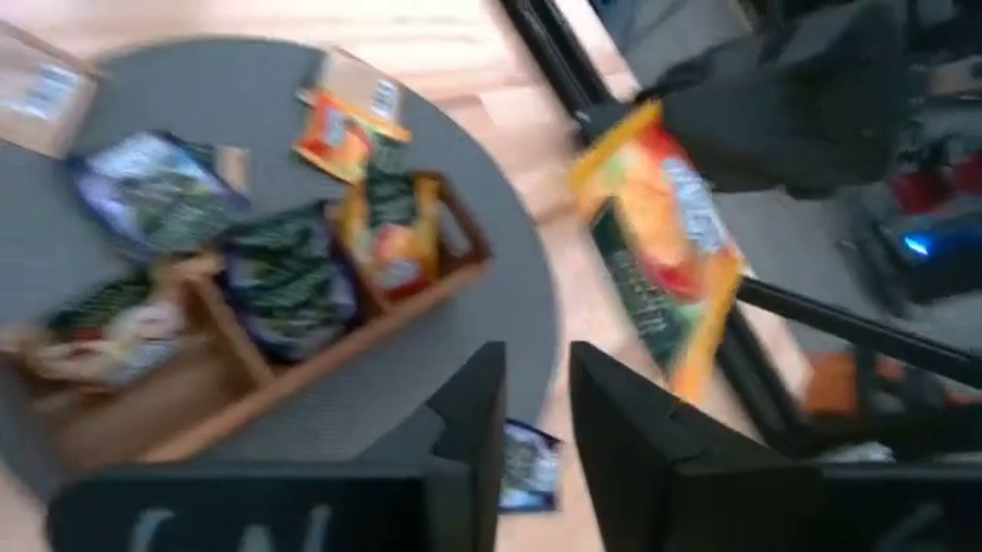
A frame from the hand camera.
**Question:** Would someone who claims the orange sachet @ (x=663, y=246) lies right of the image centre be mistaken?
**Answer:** No.

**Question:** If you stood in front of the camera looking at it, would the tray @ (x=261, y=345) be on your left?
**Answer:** No.

